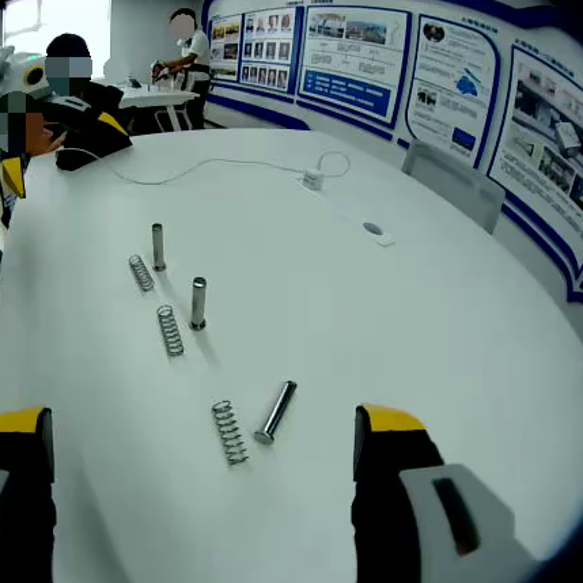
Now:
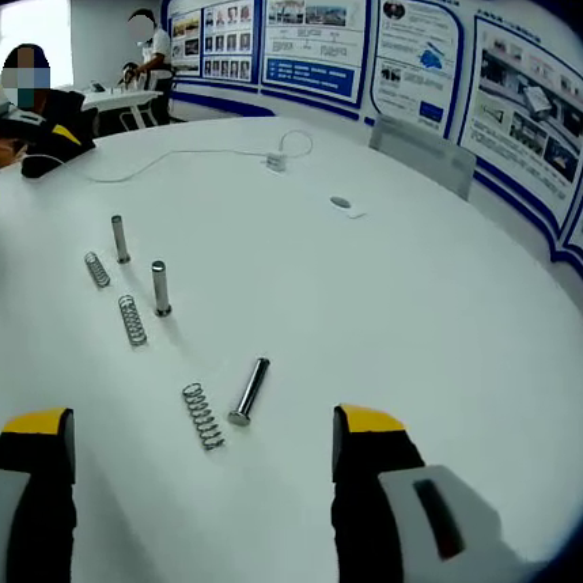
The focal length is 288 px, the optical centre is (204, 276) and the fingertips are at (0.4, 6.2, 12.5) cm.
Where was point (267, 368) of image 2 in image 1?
[293, 392]
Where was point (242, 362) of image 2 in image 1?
[271, 383]
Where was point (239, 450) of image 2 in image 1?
[262, 468]
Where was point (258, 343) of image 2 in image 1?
[287, 365]
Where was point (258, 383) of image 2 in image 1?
[285, 405]
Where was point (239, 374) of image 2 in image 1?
[267, 395]
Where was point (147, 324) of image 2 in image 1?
[183, 335]
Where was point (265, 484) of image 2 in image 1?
[283, 502]
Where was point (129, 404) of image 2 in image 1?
[161, 414]
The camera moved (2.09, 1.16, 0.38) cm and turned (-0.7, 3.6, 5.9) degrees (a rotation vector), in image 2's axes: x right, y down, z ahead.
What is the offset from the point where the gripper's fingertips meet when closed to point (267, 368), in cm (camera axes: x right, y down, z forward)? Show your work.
In image 1: (293, 392)
Lens distortion: too large to triangulate
Depth by eye ~ 22.2 cm
Right of the camera ~ 5.1 cm
Down from the camera ~ 7.5 cm
Offset = (right, down, depth) - fingertips = (5.1, 7.5, 22.2) - (0.4, 6.2, 12.5) = (4.7, 1.3, 9.7) cm
Between the fingers? no
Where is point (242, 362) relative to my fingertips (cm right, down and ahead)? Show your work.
In image 1: (271, 383)
Lens distortion: too large to triangulate
Depth by eye ~ 23.4 cm
Right of the camera ~ 3.2 cm
Down from the camera ~ 7.2 cm
Offset = (right, down, depth) - fingertips = (3.2, 7.2, 23.4) - (0.4, 6.2, 12.5) = (2.8, 1.0, 10.9) cm
Between the fingers? no
